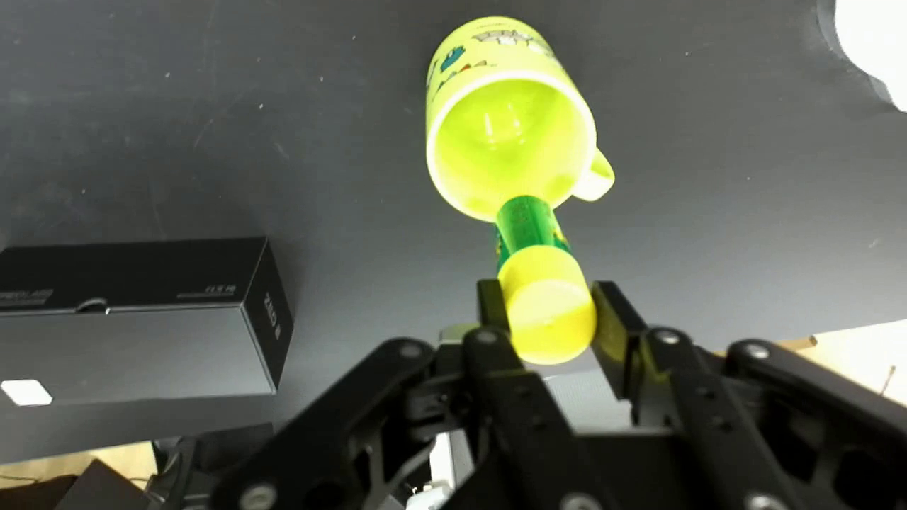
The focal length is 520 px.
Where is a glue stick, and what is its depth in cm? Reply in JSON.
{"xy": [528, 222], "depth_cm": 19.5}
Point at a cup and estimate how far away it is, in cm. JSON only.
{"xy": [489, 60], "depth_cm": 25.5}
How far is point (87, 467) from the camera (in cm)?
204.8
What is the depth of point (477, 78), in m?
0.243
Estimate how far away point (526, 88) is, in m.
0.319
